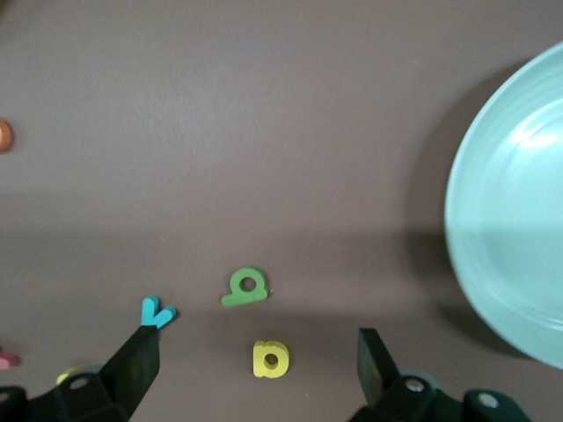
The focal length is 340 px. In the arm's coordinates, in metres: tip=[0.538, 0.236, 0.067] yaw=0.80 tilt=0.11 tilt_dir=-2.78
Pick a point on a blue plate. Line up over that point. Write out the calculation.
Blue plate: at (505, 185)
Spot straight below the gripper: (277, 290)
Offset right in the image ~ 0.144 m
Offset up in the image ~ 0.071 m
Image right, in the arm's axes = (cos(yaw), sin(yaw)) = (cos(0.80), sin(0.80)) = (0.697, 0.717)
Image up, in the arm's axes = (-sin(yaw), cos(yaw)) = (-0.717, 0.697)
Move = offset right * image right + offset up * image up = 0.144 * (0.697, 0.717) + 0.071 * (-0.717, 0.697) = (0.049, 0.153) m
Target = tip + move = (0.538, 0.236) + (0.049, 0.153) = (0.587, 0.389) m
Distance to move = sqrt(0.049**2 + 0.153**2) = 0.161 m
Lined up before moving (within 0.02 m)? 0.161 >= 0.02, so no
